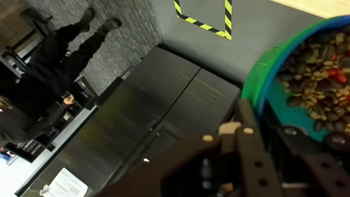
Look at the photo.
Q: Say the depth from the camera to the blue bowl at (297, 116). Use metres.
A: 0.202
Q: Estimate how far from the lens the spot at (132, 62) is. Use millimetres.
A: 3304
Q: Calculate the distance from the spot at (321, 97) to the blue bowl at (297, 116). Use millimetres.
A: 22
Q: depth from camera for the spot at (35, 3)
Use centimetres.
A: 366.0
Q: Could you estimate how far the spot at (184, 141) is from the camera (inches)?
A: 4.7
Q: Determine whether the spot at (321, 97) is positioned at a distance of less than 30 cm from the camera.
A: yep
